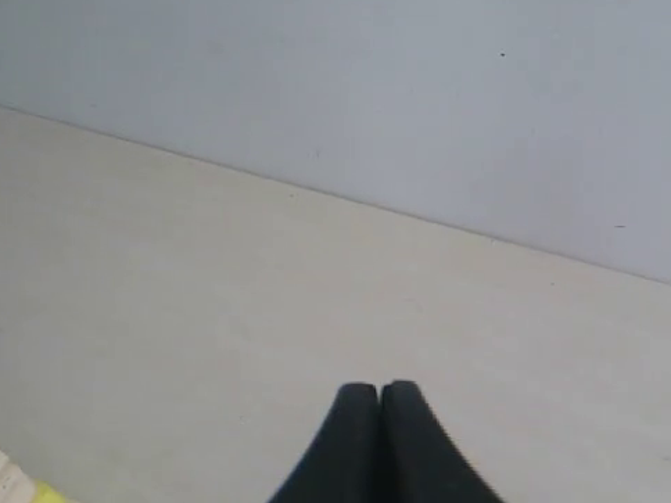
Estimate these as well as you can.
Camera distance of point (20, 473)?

0.269 m

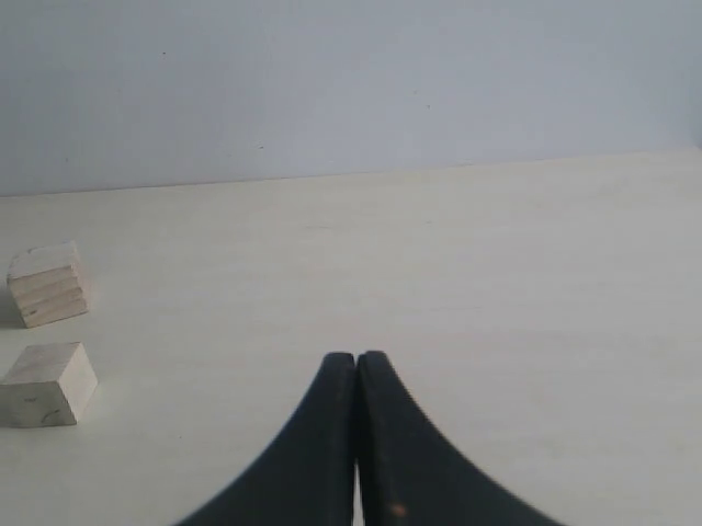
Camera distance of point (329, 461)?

0.075 m

